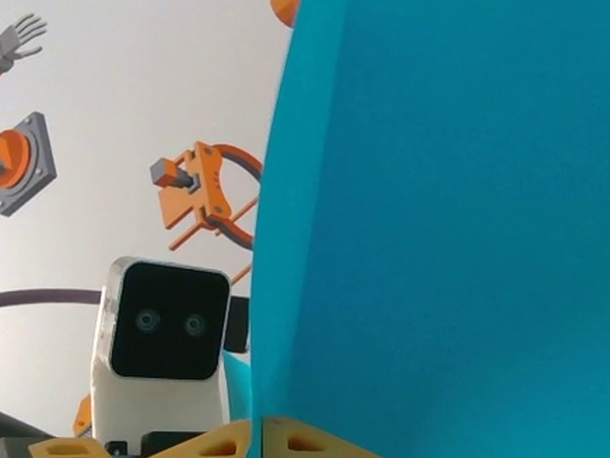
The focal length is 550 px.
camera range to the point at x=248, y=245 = 27.1 inches
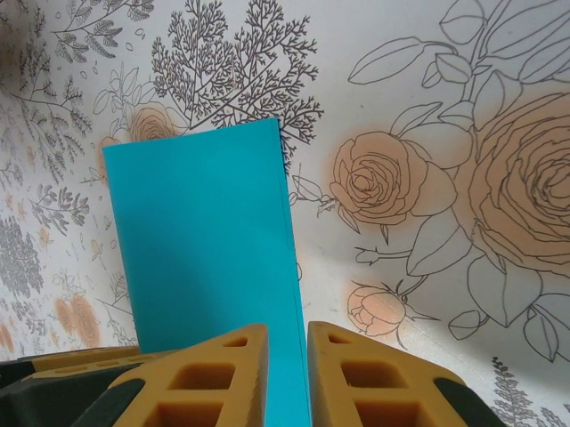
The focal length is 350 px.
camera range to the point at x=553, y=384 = 3.2 inches
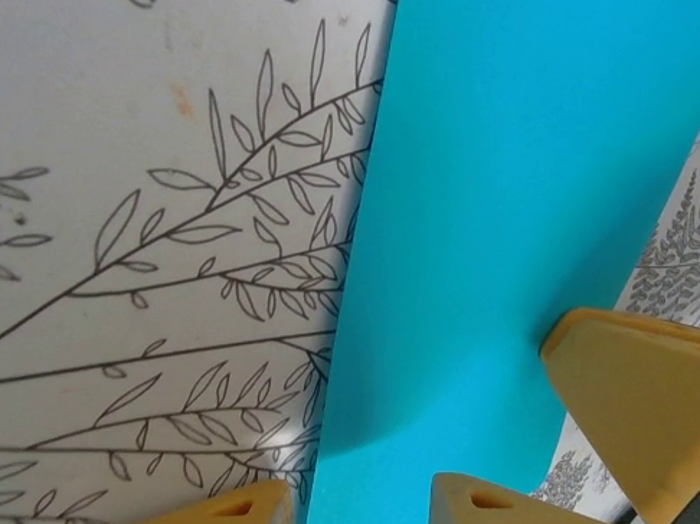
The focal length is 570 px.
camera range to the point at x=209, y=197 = 2.6 inches
